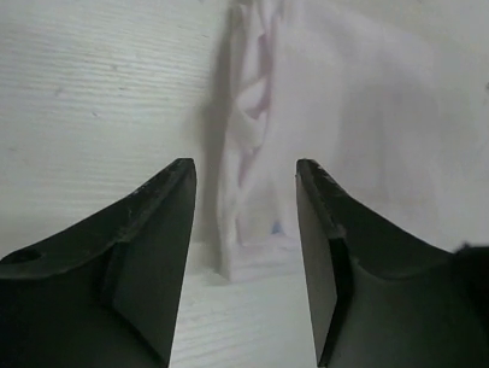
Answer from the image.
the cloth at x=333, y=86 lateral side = right
